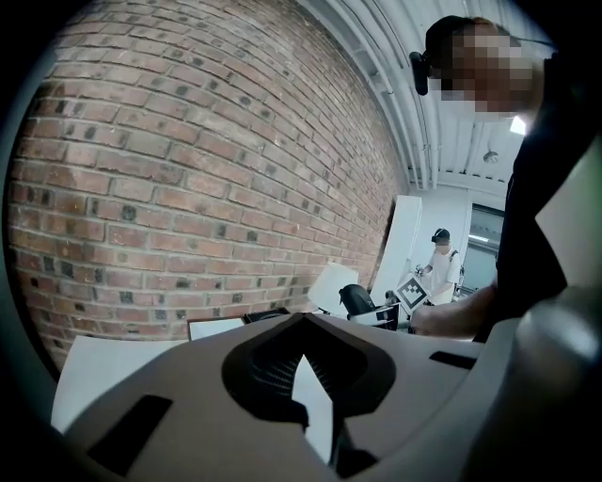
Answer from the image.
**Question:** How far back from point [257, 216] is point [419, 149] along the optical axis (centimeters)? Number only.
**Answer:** 74.1

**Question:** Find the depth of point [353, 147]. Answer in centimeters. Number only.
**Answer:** 74.9

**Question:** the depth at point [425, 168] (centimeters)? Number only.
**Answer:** 148.7

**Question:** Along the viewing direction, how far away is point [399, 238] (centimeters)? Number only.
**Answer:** 133.9

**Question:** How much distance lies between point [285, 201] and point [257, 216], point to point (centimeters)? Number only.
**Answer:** 12.8

